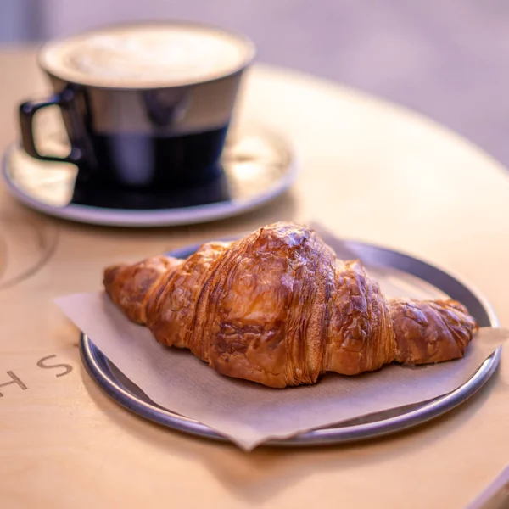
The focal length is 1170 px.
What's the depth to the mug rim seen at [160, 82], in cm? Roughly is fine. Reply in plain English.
The mug rim seen at [160, 82] has a depth from the camera of 60 centimetres.
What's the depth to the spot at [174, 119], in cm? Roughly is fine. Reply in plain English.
The spot at [174, 119] has a depth from the camera of 61 centimetres.
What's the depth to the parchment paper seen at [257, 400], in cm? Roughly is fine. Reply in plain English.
The parchment paper seen at [257, 400] has a depth from the camera of 46 centimetres.
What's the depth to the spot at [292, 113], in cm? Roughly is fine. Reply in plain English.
The spot at [292, 113] has a depth from the camera of 77 centimetres.
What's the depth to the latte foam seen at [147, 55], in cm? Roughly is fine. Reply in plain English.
The latte foam seen at [147, 55] has a depth from the camera of 65 centimetres.
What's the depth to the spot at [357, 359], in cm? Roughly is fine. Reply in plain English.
The spot at [357, 359] has a depth from the camera of 47 centimetres.
